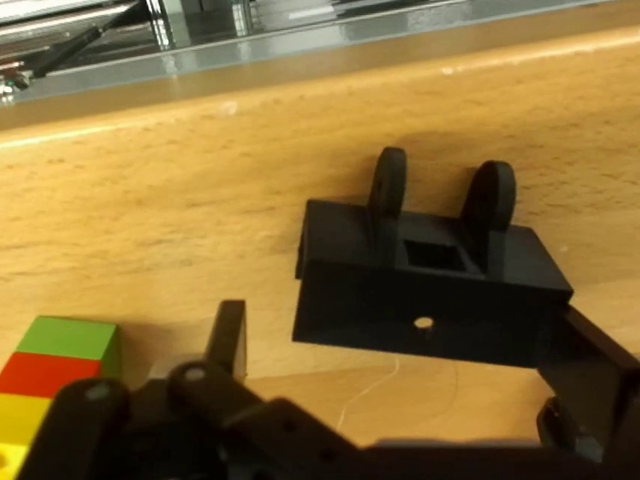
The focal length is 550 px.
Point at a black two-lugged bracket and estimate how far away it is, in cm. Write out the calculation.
Location: (432, 286)
Endpoints: (301, 239), (558, 268)
Size in the image = sqrt((558 - 301)^2 + (268 - 239)^2) = 259 px
Physical size ≈ 7.5 cm
Depth = focal length * physical size / size in the image = 550 * 7.5 / 259 = 15.9 cm
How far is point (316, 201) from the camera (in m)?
0.18
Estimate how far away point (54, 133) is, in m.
0.17
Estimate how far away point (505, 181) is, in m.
0.15
